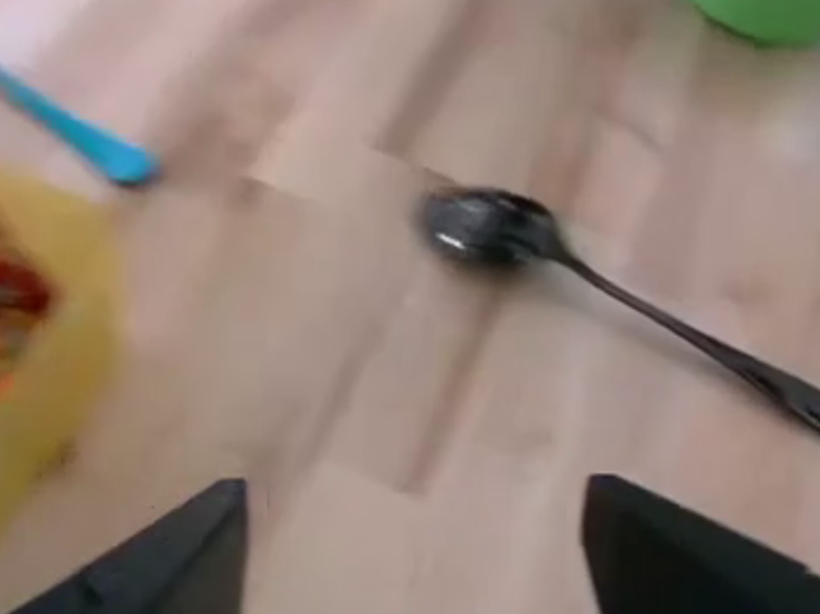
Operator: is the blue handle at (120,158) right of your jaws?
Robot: no
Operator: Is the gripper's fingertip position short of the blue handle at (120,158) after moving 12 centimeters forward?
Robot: yes
